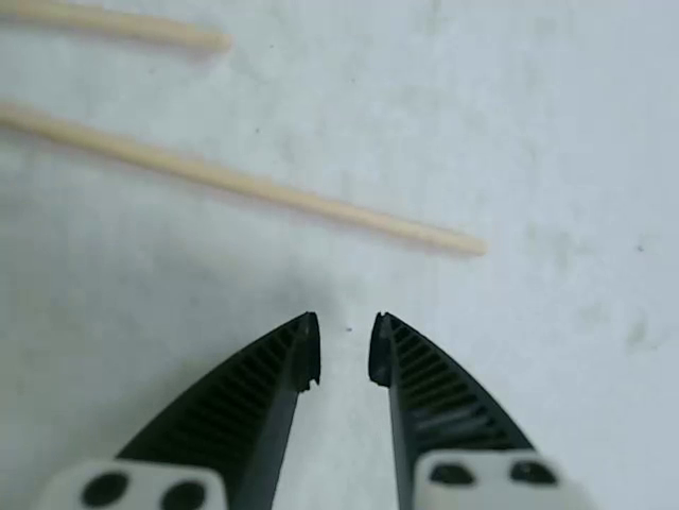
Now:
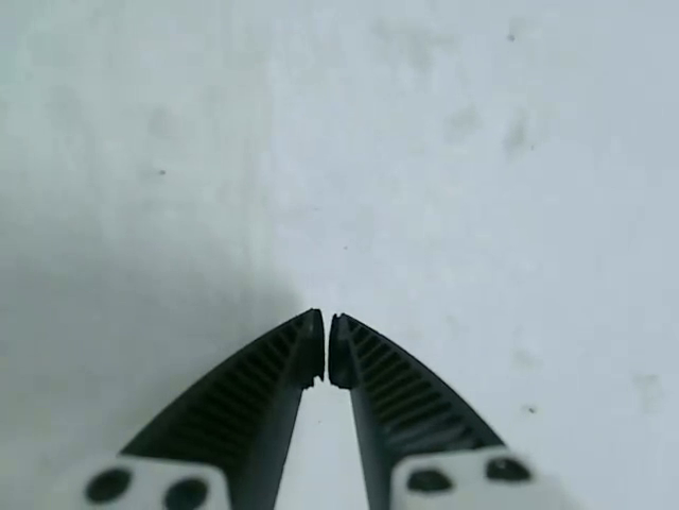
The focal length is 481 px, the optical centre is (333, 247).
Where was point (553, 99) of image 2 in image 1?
[668, 300]
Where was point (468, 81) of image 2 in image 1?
[596, 278]
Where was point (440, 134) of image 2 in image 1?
[568, 320]
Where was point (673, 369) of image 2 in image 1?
out of view
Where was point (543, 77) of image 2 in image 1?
[661, 280]
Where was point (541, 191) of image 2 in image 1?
[652, 382]
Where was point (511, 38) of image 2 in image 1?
[636, 246]
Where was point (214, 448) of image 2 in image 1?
on the gripper
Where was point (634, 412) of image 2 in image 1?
out of view
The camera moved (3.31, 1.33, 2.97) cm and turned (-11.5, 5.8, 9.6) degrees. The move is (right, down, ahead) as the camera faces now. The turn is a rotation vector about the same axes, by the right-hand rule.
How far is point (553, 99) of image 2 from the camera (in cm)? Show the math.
In image 1: (668, 300)
Lens distortion: small
Corrected for the turn = (668, 300) rotated by (11.5, -5.8, -9.6) degrees = (599, 153)
Parallax in y = 153 - 99 = 54 px
Pixels from centre = 153 - 247 = -94 px
Depth = (focal length × move down - pixels from centre × move ahead) / parallax = (481 × 1.33 - (-94) × 2.97) / 54 = (639.73 - (-279.18)) / 54 = 918.91 / 54 = 17.0 cm
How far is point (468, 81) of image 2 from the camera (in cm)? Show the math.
In image 1: (596, 278)
Lens distortion: small
Corrected for the turn = (596, 278) rotated by (11.5, -5.8, -9.6) degrees = (533, 143)
Parallax in x = 533 - 468 = 65 px
Pixels from centre = 533 - 333 = 200 px
Depth = (focal length × move right - pixels from centre × move ahead) / parallax = (481 × 3.31 - 200 × 2.97) / 65 = (1592.11 - 594) / 65 = 998.11 / 65 = 15.4 cm
